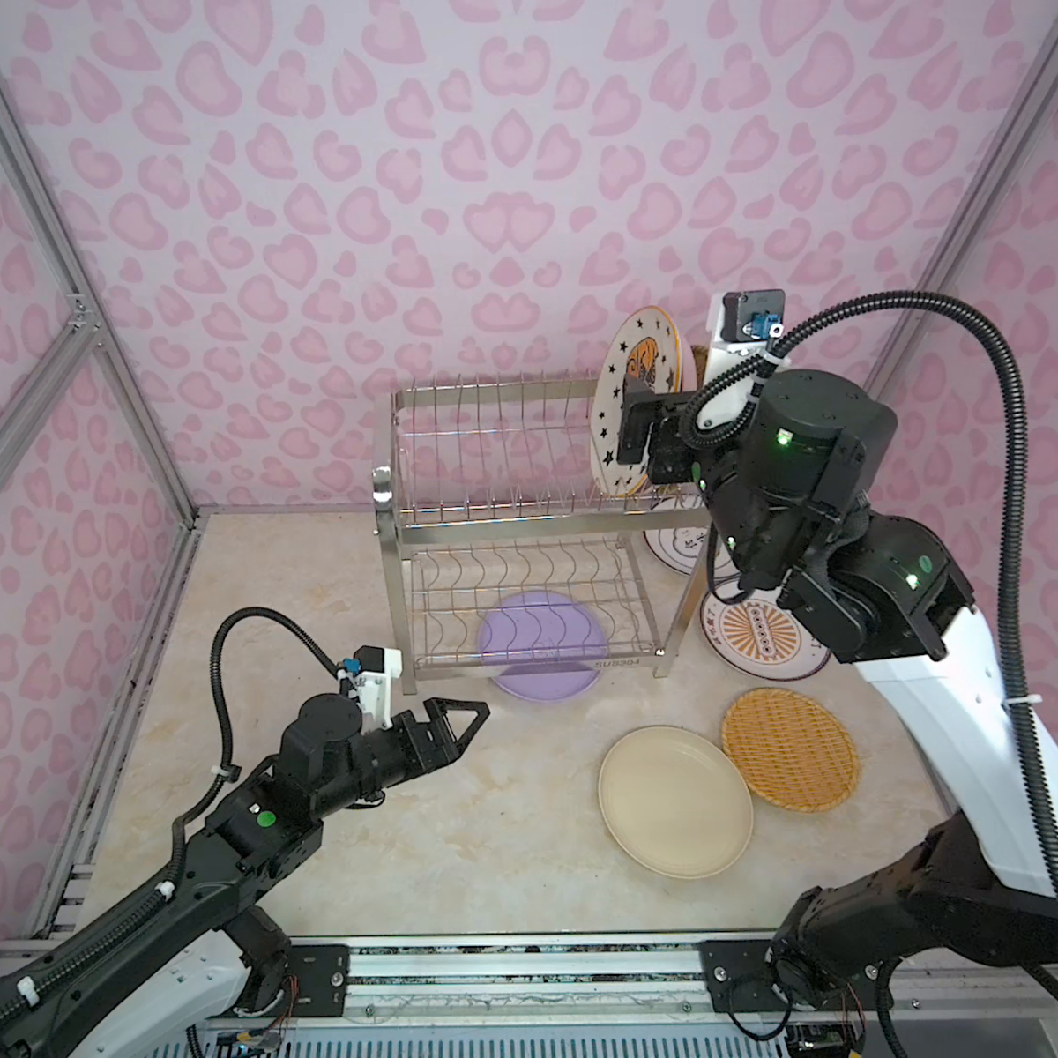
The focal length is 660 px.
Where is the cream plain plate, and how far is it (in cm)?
(672, 801), 86.8 cm
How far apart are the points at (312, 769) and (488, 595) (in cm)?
52.6
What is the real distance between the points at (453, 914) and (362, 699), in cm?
31.5
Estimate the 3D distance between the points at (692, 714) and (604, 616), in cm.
19.2
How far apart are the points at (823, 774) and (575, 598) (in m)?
0.418
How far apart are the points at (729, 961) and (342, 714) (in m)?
0.544
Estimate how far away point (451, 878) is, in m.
0.823
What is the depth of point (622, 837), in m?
0.841
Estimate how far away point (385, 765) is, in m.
0.655
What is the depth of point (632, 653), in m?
0.988
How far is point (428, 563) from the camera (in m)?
1.095
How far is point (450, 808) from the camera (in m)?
0.879
